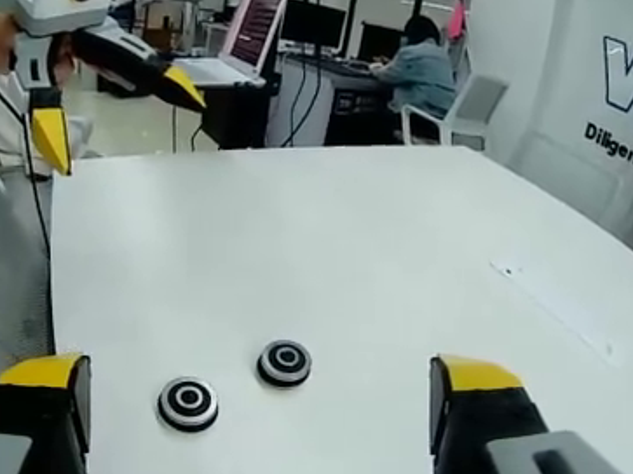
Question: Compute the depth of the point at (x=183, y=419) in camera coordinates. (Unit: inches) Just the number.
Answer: 8.9

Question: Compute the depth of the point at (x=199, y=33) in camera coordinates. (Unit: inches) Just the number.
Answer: 154.4

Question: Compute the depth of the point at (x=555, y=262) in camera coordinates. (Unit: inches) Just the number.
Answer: 23.5

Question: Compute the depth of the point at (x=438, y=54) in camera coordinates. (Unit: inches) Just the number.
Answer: 75.9

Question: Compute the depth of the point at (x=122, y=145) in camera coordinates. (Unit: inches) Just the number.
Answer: 86.1

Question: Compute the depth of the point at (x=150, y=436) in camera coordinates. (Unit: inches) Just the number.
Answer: 8.6

